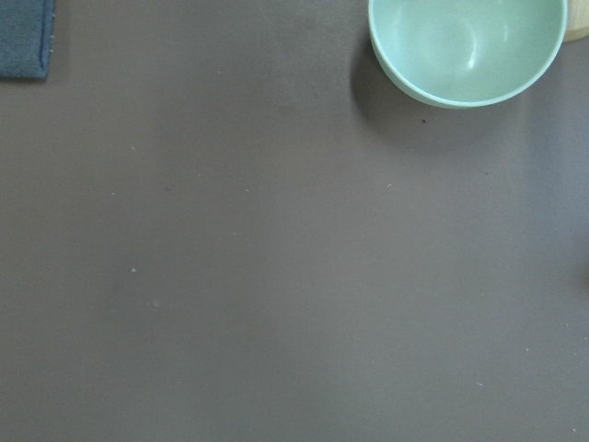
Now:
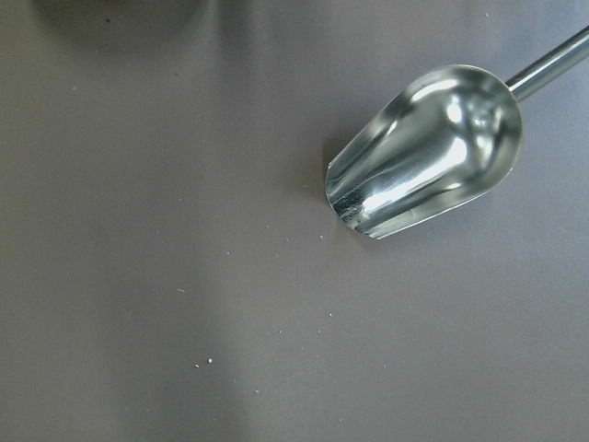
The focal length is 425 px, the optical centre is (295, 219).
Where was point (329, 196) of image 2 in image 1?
out of view
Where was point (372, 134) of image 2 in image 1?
out of view
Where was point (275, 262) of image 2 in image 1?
[572, 361]
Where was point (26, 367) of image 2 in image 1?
out of view
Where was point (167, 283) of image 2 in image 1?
[467, 376]
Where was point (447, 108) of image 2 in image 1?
out of view
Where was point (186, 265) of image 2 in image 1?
[486, 359]
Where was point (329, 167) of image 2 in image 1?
out of view
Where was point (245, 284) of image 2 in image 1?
[542, 381]
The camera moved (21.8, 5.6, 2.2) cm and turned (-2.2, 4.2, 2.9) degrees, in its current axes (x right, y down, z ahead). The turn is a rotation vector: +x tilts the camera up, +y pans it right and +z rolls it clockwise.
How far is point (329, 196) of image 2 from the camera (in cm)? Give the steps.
In image 1: out of view, so can't triangulate
Depth by eye ~ 33.4 cm
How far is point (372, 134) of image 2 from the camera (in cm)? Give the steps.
In image 1: out of view, so can't triangulate
Depth by eye ~ 31.8 cm
